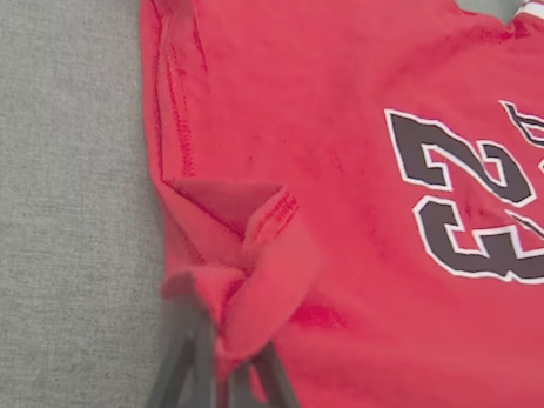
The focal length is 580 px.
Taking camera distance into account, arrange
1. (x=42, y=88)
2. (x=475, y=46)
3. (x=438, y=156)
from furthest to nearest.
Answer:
(x=475, y=46) > (x=438, y=156) > (x=42, y=88)

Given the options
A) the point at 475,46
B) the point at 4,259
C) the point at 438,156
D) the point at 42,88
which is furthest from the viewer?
the point at 475,46

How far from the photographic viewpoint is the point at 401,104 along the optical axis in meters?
0.30

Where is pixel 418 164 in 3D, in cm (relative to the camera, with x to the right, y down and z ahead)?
(6.8, -1.8, 27.7)

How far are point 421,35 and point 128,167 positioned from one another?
0.19 meters

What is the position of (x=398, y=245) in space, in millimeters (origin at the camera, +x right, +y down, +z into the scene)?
(52, 17, 240)

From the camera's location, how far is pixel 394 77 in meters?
0.31

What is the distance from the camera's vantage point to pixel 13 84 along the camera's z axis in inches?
9.24

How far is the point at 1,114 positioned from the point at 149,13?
3.61 inches

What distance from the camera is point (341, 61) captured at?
305mm

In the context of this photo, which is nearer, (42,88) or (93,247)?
(93,247)

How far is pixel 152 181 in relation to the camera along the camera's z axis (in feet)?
0.72

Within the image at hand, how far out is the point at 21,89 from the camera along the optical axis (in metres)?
0.23

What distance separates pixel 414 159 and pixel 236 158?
8.7 cm

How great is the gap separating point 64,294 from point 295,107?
0.459 ft

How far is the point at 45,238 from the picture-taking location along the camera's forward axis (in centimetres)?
19.9

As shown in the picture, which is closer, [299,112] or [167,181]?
[167,181]

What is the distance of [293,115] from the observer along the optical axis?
272mm

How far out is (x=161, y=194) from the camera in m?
0.21

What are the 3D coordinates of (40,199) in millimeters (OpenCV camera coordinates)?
(-84, -2, 207)

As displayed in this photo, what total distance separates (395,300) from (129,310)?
0.324ft

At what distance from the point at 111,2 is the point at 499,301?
224 mm

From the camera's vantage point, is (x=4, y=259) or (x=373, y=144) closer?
(x=4, y=259)
